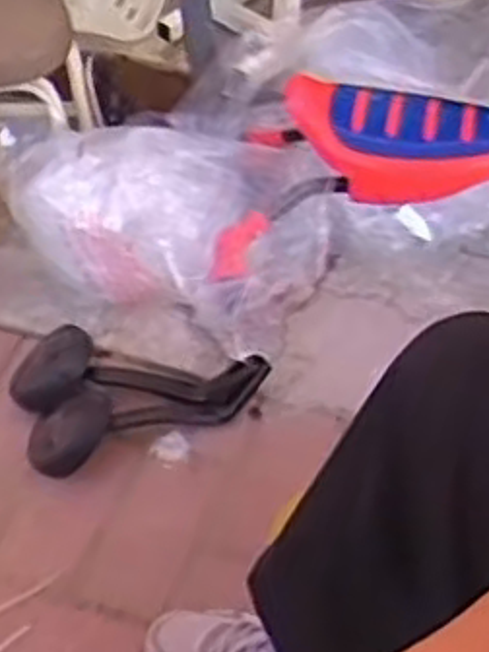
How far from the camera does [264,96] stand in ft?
4.571

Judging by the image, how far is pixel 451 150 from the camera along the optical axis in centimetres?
120.5

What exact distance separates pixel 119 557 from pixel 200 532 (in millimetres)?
90

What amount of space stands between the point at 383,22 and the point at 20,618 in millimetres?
863

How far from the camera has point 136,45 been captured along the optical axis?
5.021 feet

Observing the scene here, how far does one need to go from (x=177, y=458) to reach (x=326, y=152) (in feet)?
1.247

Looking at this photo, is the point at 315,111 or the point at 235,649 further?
the point at 315,111

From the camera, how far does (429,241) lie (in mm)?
1346

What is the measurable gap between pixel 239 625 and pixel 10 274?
0.601m

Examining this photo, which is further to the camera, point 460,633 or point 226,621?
point 226,621

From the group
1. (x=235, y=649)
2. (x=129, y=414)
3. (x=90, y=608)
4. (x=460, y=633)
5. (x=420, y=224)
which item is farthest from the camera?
(x=420, y=224)

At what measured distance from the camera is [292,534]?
2.920 ft

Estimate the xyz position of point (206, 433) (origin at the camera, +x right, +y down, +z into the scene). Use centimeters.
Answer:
(-4.2, 12.0, 122.6)

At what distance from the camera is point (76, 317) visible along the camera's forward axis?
133.9 cm

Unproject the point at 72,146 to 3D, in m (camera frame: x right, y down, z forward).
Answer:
(-0.199, -0.208, 1.275)

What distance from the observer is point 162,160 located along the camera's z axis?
1.245 m

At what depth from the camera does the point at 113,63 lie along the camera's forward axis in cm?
149.0

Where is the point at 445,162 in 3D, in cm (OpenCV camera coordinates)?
(22.1, -18.1, 121.2)

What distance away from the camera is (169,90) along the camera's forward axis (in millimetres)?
1498

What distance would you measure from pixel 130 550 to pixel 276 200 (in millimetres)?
423

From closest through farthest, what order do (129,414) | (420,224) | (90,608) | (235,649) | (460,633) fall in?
(460,633)
(235,649)
(90,608)
(129,414)
(420,224)

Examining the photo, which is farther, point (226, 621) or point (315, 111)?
point (315, 111)

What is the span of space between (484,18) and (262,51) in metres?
0.291
